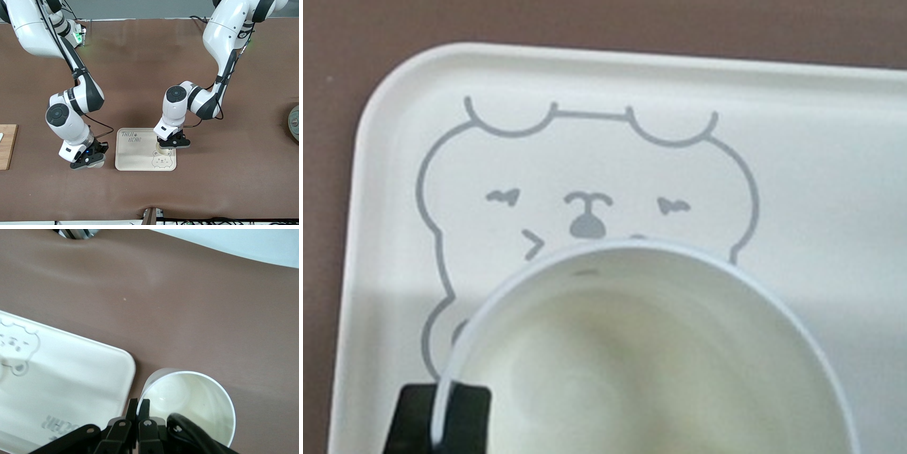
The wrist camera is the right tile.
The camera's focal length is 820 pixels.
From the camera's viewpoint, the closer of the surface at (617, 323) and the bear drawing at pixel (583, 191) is the surface at (617, 323).
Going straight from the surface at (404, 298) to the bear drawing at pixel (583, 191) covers 62 millimeters.
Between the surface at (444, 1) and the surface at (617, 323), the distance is 116 millimeters.
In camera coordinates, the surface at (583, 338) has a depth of 224 millimeters.
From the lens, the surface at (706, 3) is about 265 millimeters away.
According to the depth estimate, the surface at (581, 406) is 229 millimeters from the camera.
